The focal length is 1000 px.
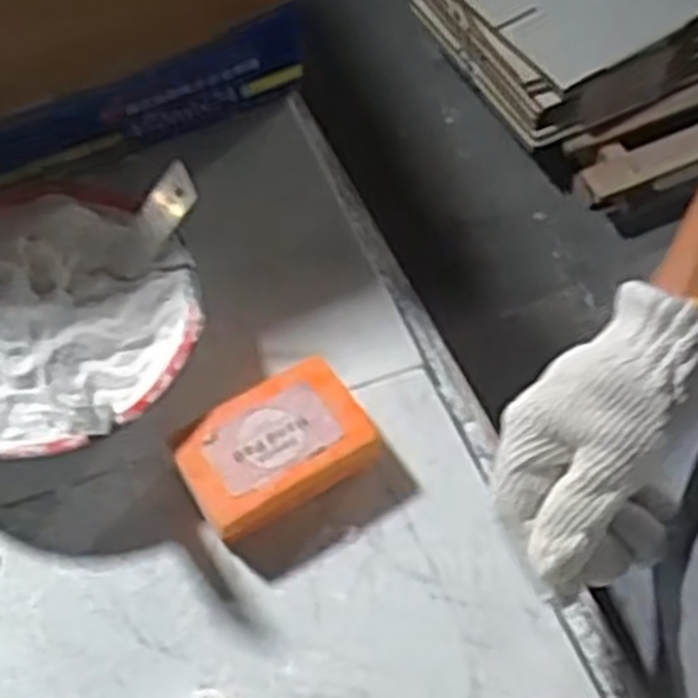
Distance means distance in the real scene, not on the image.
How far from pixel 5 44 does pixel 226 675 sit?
1.111 ft

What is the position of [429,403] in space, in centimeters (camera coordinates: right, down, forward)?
(4.3, 3.0, 54.1)

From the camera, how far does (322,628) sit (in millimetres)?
470

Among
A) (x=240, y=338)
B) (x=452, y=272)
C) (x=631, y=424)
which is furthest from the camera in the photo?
(x=452, y=272)

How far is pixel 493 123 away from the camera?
1.689m

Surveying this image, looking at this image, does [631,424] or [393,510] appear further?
[393,510]

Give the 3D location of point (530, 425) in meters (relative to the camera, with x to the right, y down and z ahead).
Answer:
(0.079, 0.034, 0.433)

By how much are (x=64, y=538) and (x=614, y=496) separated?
0.270m

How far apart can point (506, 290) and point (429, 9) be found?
48.6 cm

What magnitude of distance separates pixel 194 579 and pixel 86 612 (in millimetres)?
54

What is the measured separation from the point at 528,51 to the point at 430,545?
50.36 inches

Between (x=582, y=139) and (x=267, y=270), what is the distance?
1112 mm

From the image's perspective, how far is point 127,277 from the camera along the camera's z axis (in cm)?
53.2

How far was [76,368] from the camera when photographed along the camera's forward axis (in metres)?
0.505

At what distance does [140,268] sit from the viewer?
53.2 centimetres

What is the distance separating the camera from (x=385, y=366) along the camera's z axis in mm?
556

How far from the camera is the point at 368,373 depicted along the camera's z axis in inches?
21.70

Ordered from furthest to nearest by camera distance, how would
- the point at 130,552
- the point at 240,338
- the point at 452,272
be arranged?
the point at 452,272 > the point at 240,338 > the point at 130,552

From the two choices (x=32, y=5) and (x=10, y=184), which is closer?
(x=32, y=5)

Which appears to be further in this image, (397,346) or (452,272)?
(452,272)

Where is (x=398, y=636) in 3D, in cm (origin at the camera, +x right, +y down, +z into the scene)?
(2.4, 13.7, 46.5)

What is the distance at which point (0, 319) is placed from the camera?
0.508 meters

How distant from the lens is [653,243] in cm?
163.3
